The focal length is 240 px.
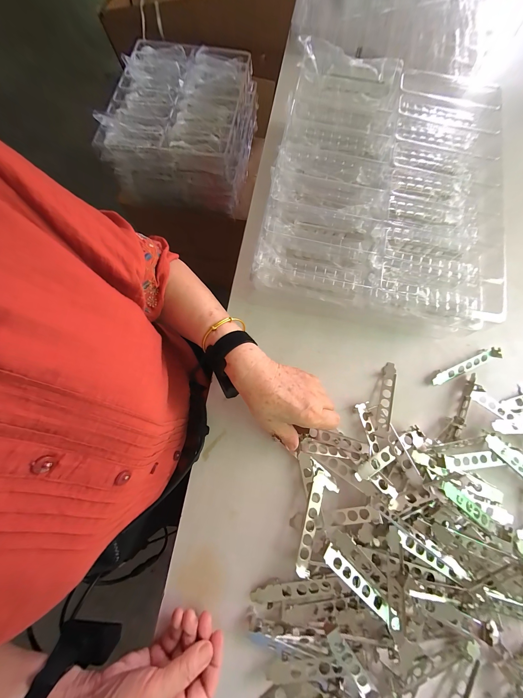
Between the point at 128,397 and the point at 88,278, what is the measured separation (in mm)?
106

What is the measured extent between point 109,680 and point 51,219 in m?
0.451

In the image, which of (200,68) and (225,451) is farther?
(200,68)

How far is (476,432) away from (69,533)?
0.503 meters

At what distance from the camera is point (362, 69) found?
1.254 ft

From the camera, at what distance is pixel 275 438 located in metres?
0.356

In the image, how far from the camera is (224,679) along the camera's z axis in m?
0.286

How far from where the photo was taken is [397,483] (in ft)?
1.112

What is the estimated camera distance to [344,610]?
0.304 meters

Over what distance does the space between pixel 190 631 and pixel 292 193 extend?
23.55 inches

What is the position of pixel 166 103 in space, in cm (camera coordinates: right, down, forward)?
(-24.5, -63.6, 62.0)

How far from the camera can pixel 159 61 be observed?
2.123 ft

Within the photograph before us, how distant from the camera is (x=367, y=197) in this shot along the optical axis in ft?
1.230

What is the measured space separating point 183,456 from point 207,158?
0.661 m

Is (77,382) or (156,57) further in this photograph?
(156,57)

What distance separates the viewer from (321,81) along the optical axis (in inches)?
15.54

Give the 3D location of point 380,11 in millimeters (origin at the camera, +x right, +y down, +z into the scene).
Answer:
(236, -667, 472)

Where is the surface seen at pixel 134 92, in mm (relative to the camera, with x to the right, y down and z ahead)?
(-328, -662, 618)

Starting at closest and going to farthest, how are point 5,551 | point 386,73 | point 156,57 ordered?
point 5,551, point 386,73, point 156,57

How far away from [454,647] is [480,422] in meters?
0.280

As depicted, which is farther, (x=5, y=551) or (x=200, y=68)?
(x=200, y=68)

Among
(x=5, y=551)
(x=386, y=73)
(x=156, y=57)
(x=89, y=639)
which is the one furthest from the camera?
(x=156, y=57)

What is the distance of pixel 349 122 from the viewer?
428 millimetres
